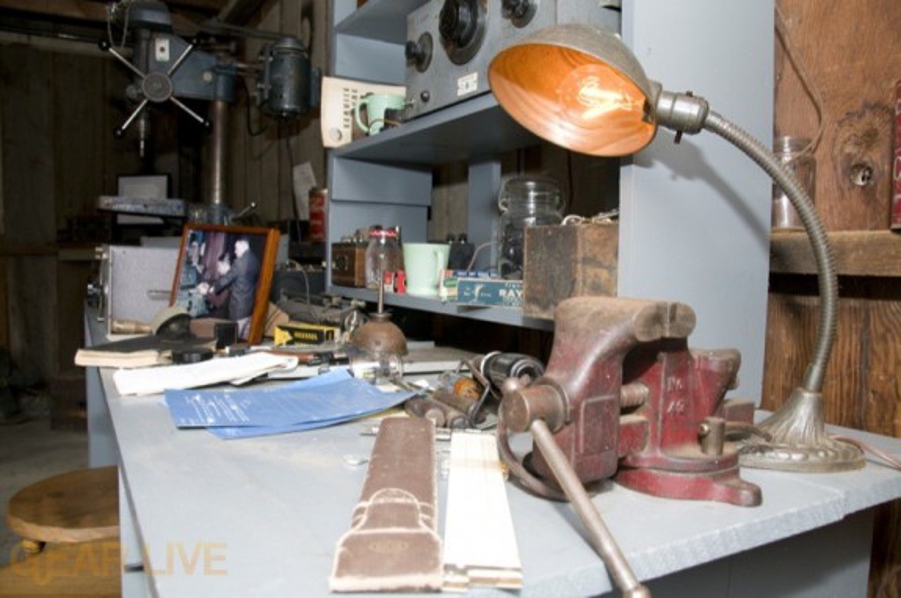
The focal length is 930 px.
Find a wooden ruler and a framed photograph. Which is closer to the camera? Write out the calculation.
Wooden ruler: at (478, 517), depth ≈ 68.2 cm
Framed photograph: at (226, 274), depth ≈ 155.7 cm
Depths: 68.2 < 155.7
Closer to the camera: wooden ruler
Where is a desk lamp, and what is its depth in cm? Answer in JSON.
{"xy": [624, 122], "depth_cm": 90.3}
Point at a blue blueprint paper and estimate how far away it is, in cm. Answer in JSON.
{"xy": [281, 407], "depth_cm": 97.6}
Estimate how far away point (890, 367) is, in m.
0.979
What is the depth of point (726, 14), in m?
0.960
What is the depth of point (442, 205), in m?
1.761
